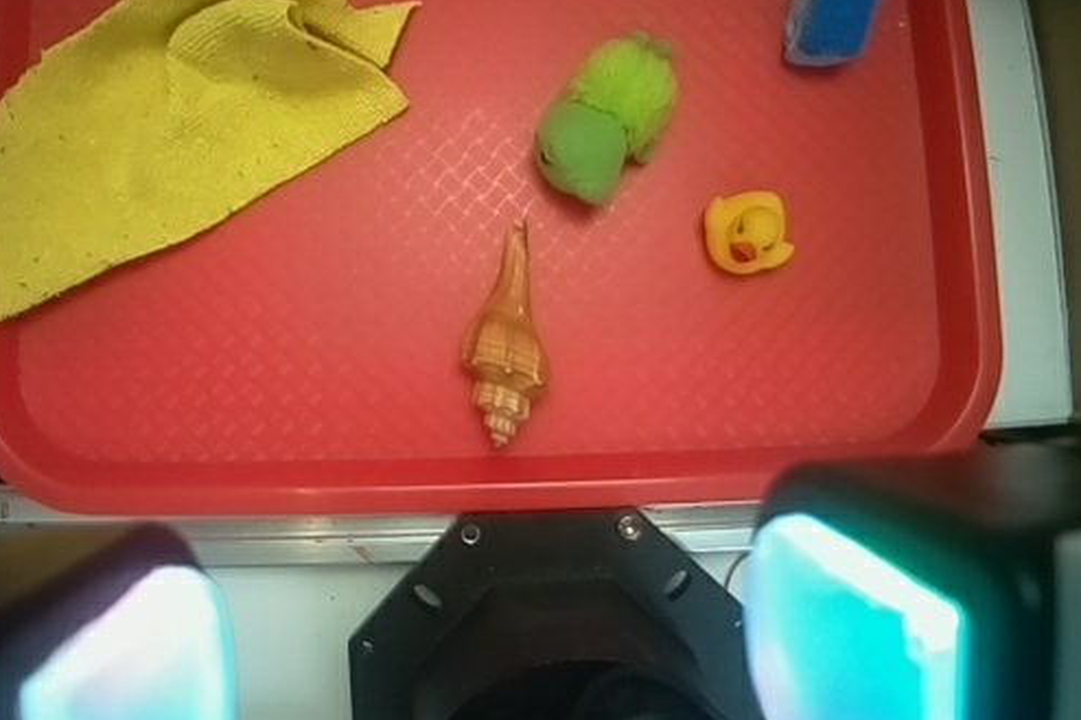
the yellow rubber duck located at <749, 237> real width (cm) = 3.1
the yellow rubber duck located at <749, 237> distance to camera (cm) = 27.0
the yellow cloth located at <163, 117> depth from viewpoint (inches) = 11.1
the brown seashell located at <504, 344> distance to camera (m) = 0.260
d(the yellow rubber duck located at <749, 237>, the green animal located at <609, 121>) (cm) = 6.9
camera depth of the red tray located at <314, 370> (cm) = 28.3
